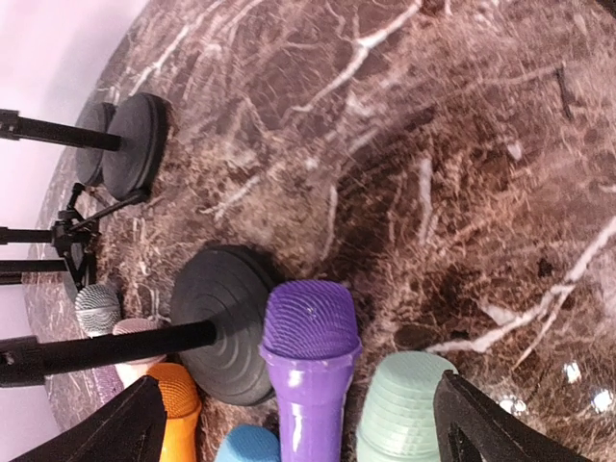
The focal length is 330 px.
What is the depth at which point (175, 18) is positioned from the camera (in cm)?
28.5

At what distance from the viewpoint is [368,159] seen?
0.557ft

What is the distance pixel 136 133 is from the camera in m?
0.270

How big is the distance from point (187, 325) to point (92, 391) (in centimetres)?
36.2

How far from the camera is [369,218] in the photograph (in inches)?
6.65

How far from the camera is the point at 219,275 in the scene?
0.200m

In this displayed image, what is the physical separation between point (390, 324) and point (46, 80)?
56.0cm

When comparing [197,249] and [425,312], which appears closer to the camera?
[425,312]

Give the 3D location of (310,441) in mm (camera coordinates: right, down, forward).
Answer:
(6, 105, 142)

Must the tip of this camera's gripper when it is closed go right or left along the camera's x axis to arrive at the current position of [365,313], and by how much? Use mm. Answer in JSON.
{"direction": "right", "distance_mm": 35}

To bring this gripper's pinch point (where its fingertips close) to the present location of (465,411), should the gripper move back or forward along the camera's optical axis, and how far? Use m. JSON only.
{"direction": "back", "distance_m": 0.020}

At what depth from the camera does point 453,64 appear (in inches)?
5.62

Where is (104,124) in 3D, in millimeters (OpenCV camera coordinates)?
(-227, -125, 326)

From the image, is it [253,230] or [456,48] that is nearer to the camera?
[456,48]

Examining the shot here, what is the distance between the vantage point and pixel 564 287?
0.113 meters

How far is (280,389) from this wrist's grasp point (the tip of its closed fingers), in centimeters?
5.8

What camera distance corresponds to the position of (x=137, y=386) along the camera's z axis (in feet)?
0.267

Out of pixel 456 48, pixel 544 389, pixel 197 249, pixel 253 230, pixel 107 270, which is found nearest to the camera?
pixel 544 389

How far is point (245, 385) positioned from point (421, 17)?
0.242 meters

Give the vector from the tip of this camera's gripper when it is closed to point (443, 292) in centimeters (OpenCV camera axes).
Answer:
(6.9, -2.3, 5.3)

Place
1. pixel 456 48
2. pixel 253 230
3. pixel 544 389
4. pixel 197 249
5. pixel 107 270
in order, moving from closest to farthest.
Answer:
pixel 544 389
pixel 456 48
pixel 253 230
pixel 197 249
pixel 107 270

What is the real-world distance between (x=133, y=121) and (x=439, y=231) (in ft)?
0.907

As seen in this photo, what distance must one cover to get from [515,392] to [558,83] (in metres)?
0.150

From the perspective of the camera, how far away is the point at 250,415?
211mm

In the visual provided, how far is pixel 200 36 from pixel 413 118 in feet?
0.710

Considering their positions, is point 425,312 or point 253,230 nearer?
point 425,312

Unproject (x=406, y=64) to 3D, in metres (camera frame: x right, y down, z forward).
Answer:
(0.058, -0.091, 0.157)
